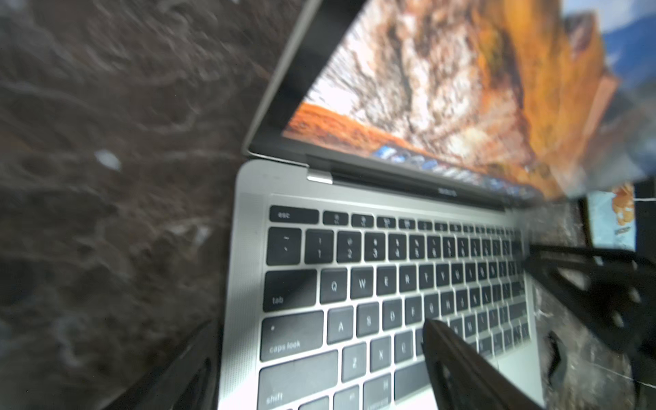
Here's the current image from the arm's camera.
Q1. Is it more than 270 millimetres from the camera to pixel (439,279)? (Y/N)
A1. N

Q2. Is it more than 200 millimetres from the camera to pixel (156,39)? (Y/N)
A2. N

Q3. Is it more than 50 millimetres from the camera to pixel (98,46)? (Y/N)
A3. Y

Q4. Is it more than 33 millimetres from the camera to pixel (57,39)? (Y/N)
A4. Y

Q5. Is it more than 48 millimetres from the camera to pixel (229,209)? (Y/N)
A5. Y

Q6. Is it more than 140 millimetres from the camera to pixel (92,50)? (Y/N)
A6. N

